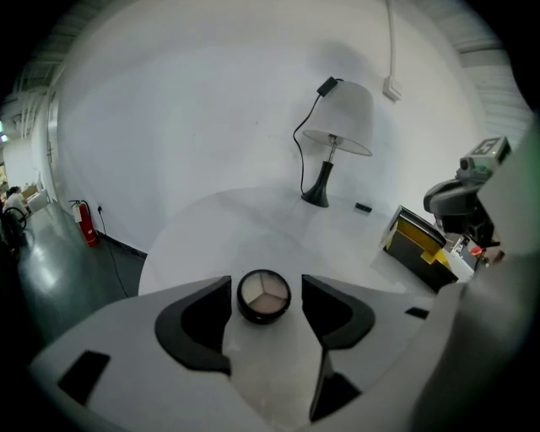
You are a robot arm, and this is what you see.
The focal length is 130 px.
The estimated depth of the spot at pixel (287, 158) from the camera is 0.464 meters.
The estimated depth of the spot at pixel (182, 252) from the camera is 0.133 meters.
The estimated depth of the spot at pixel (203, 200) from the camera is 0.262 meters.
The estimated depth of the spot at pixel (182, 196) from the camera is 0.528 meters.
